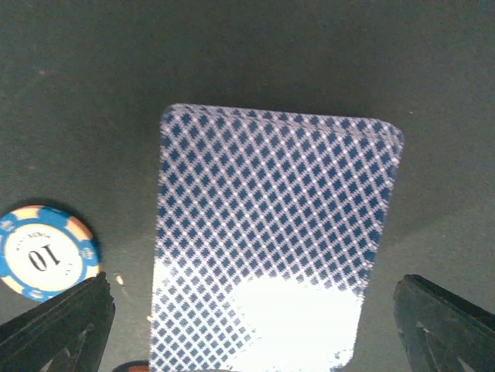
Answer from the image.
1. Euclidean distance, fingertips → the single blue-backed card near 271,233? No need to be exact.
2 centimeters
